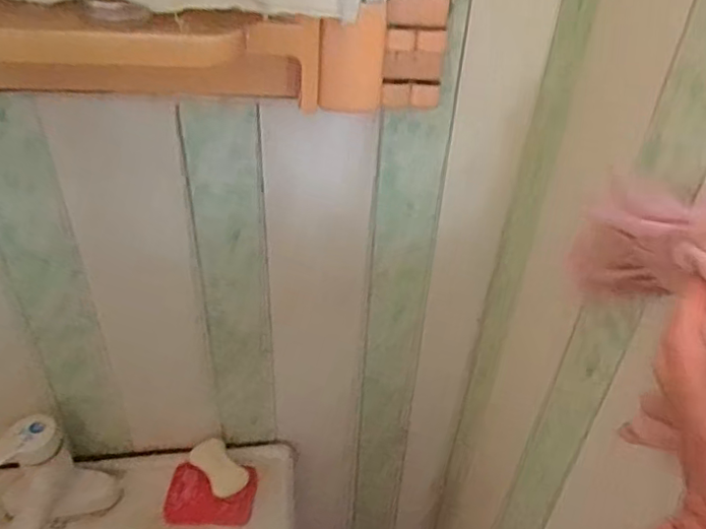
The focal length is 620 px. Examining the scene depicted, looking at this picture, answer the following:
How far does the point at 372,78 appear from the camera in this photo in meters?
0.564

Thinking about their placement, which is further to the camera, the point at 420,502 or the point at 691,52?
the point at 420,502

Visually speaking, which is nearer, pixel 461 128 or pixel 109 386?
pixel 461 128

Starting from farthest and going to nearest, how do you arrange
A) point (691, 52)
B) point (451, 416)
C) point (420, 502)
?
point (420, 502), point (451, 416), point (691, 52)

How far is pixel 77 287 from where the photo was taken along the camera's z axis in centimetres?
77.1

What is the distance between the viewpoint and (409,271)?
0.786m

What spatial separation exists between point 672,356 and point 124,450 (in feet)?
2.827

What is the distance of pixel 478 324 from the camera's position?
0.850 meters

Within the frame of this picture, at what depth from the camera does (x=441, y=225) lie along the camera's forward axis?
74.4 cm

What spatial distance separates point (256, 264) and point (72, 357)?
0.293 metres

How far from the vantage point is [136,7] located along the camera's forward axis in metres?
0.496

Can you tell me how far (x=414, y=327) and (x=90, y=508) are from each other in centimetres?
51.2

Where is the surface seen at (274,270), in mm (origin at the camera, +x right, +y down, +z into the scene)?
(-94, 7, 768)

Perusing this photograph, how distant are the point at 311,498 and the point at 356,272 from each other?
1.567 ft

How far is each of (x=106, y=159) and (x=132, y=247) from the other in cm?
13.2

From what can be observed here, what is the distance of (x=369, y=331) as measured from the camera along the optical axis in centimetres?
84.1

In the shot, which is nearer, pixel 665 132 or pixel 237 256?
pixel 665 132

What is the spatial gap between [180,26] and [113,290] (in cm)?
43.1

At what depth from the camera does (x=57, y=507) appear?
0.849 meters

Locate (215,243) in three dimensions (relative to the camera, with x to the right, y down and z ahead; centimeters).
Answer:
(-15.7, -2.5, 73.3)

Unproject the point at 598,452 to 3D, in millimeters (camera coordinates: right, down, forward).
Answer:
(222, 169, 547)

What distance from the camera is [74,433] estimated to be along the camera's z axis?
0.911 m

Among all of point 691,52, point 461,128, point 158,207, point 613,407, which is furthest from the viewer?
point 158,207
